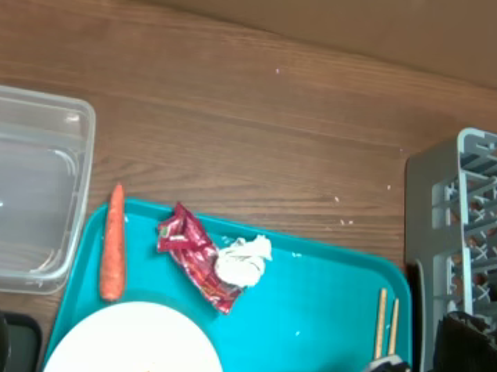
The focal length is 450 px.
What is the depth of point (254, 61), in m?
0.667
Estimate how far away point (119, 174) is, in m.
0.554
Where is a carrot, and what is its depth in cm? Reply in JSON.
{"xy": [112, 277], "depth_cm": 47.9}
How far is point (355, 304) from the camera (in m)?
0.562
